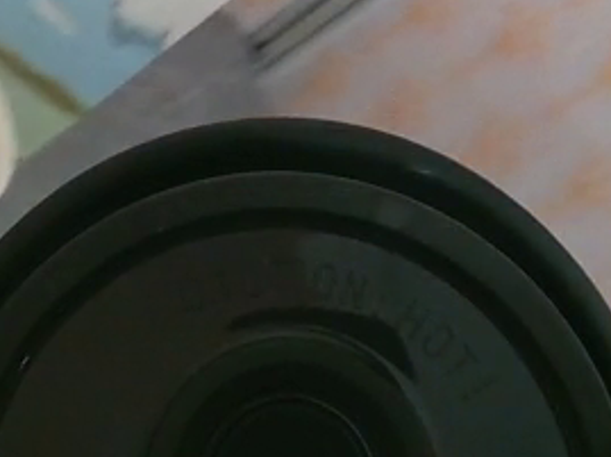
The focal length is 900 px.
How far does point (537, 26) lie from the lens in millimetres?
743

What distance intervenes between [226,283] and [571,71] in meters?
0.688

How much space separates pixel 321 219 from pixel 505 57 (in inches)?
27.67

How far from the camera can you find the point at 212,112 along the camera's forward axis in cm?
74.0

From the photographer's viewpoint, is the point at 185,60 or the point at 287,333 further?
the point at 185,60

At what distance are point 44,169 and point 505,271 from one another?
0.509 metres

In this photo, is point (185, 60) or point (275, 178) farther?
point (185, 60)

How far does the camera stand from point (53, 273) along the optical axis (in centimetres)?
8.9

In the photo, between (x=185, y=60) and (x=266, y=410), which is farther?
(x=185, y=60)

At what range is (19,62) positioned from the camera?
372 millimetres

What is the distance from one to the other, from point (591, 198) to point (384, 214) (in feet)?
2.165

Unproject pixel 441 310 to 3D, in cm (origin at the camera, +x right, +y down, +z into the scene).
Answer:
(1.3, 0.8, 9.0)

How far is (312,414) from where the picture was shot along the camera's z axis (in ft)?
0.287

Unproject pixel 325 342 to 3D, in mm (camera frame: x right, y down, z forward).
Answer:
(2, 11, 89)

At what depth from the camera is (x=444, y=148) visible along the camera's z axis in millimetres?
791

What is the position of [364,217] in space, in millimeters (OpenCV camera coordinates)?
(6, -1, 91)

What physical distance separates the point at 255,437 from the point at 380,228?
24mm

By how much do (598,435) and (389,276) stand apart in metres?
0.024

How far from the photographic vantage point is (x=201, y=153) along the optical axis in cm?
9.5

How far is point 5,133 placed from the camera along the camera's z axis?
31.1 centimetres

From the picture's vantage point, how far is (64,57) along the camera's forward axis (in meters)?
0.369
